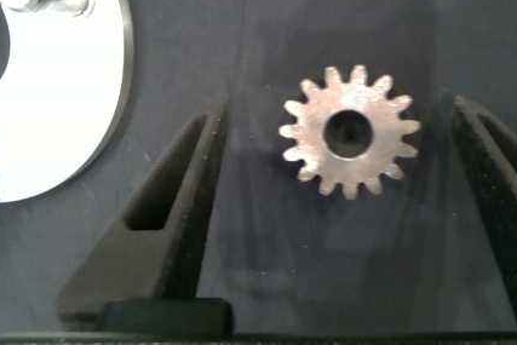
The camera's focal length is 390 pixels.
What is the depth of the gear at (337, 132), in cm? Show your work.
Actual size ≈ 4.1 cm
Endpoints: (280, 132), (414, 132)
Size in pixels = 414 − 280 = 134 px
Distance = focal length × actual size ÷ size in pixels = 390 × 4.1 ÷ 134 = 11.9 cm
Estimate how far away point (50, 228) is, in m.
0.169
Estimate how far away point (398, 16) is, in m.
0.132
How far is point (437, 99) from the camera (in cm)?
13.6
